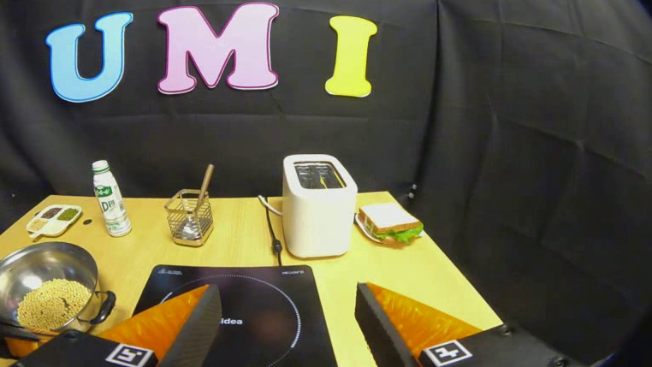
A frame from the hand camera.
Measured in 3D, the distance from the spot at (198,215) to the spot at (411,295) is 480 millimetres.
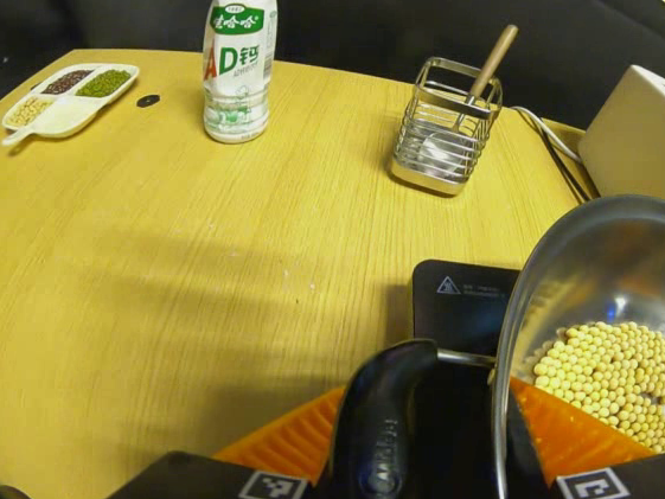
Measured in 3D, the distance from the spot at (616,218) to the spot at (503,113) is 430 millimetres.
